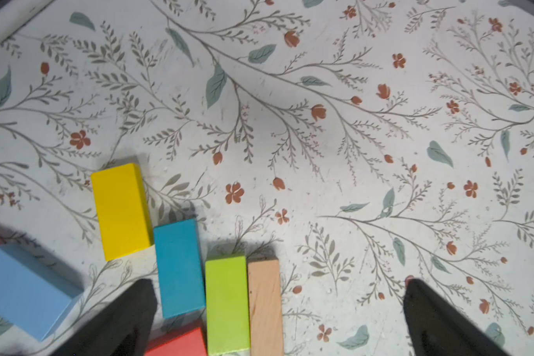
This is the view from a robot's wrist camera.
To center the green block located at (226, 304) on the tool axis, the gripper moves 1.5 in left and 3.9 in down.
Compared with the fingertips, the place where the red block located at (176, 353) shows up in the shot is lower.
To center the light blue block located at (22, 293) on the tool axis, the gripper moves 6.6 in left and 2.8 in down.
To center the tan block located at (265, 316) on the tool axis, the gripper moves 0.4 in left and 4.3 in down.
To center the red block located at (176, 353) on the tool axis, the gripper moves 2.8 in left and 4.6 in down.
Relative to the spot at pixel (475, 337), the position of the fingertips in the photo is higher.
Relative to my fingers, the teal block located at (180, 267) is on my left.
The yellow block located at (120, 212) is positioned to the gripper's left.
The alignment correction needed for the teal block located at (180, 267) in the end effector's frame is 2.8 in left and 2.9 in down.
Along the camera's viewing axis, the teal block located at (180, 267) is 7.5 in out.
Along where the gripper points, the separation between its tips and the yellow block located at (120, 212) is 3.4 in.
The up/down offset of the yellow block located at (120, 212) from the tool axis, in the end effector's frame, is 1.6 in down.
